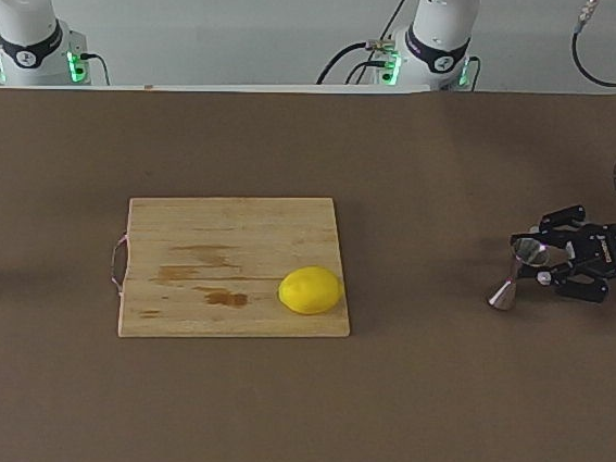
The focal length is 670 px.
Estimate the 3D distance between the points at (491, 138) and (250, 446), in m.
0.692
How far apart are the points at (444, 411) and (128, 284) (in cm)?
47.5
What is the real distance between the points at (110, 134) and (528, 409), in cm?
78.5
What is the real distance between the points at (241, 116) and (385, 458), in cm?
62.9
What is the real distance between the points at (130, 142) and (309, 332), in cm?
46.5
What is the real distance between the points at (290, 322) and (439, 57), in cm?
66.1
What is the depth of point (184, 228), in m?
1.044
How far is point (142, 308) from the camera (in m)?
0.961
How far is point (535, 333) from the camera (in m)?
0.964
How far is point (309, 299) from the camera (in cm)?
92.2
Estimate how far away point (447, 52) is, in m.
1.289
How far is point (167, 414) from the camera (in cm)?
88.7
